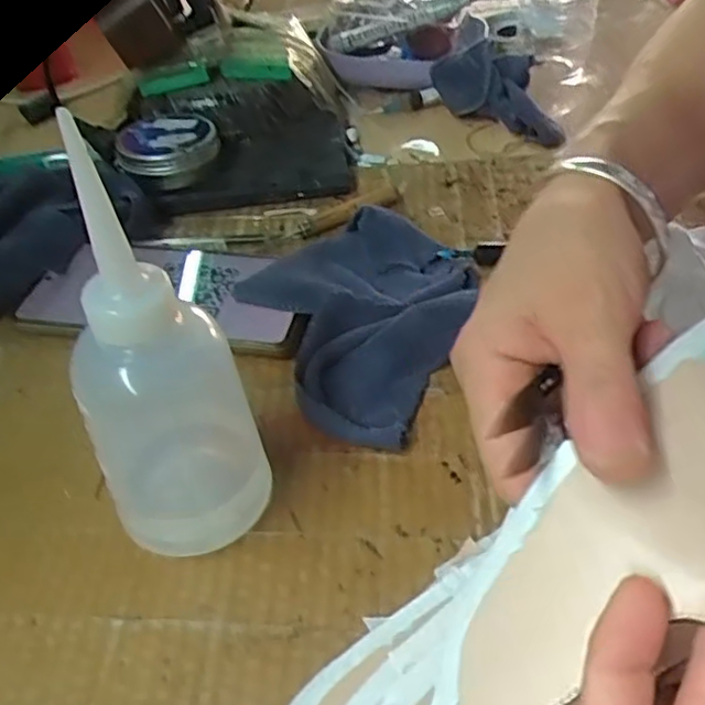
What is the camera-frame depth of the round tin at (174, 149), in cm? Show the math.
Opposite edges: (115, 154), (219, 139)
Real size across the view: about 7.1 cm
Apparent size = sqrt((219 - 115)^2 + (154 - 139)^2) = 105 px
Focal length: about 740 px
Depth = focal length * real size / apparent size = 740 * 7.1 / 105 = 50.0 cm
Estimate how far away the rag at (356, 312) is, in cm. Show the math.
Opposite edges: (284, 257), (401, 450)
Real size across the view: about 11.9 cm
Apparent size = sqrt((401 - 284)^2 + (450 - 257)^2) = 226 px
Depth = focal length * real size / apparent size = 740 * 11.9 / 226 = 39.0 cm
